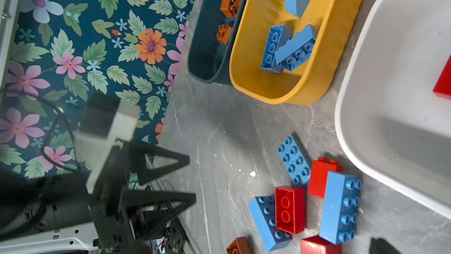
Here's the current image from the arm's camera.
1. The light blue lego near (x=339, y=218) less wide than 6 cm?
yep
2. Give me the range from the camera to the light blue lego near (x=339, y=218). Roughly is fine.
I'd estimate 22 cm.
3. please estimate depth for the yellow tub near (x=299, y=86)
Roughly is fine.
About 24 cm from the camera.
